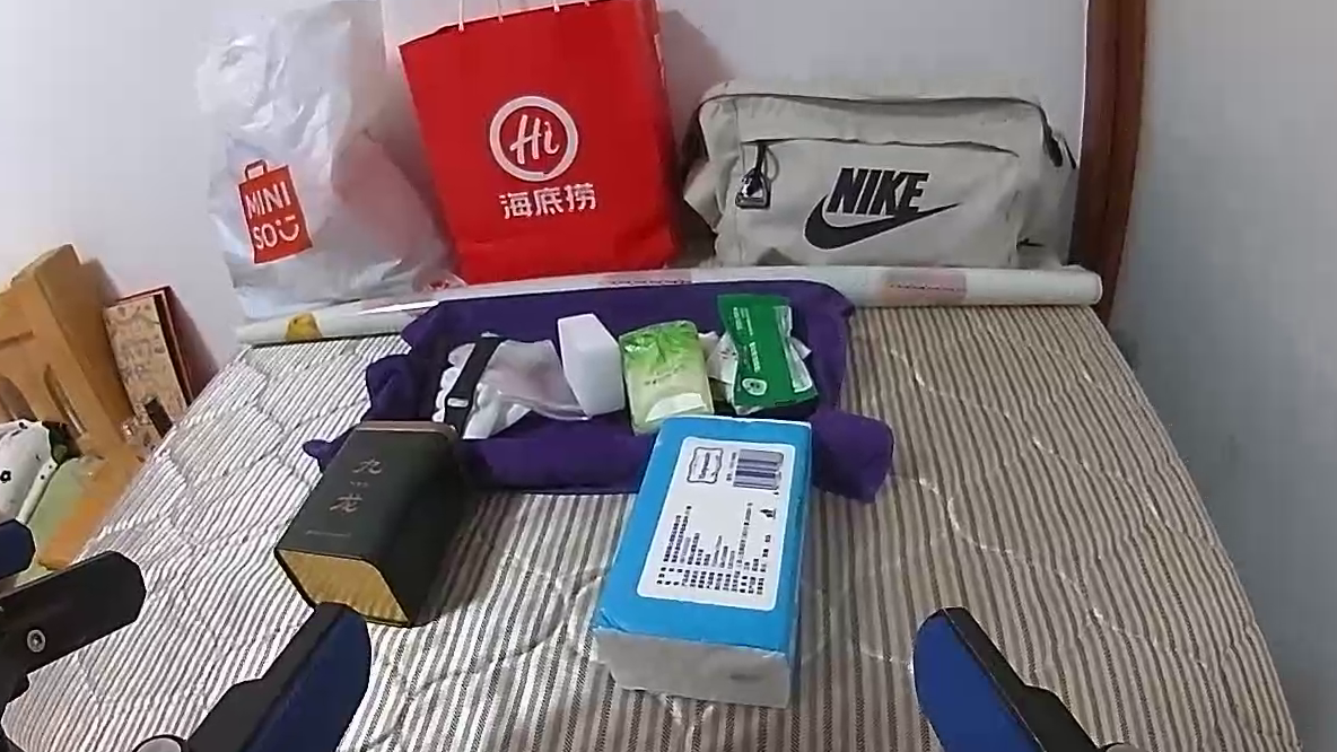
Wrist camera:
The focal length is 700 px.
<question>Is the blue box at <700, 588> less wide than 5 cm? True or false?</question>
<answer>False</answer>
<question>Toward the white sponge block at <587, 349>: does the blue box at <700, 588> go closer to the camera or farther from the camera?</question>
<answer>Farther</answer>
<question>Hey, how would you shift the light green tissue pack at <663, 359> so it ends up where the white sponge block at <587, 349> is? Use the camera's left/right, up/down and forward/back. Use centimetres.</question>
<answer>Left: 5.2 cm / up: 0.8 cm / forward: 0.9 cm</answer>
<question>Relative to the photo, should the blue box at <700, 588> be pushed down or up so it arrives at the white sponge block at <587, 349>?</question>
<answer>Up</answer>
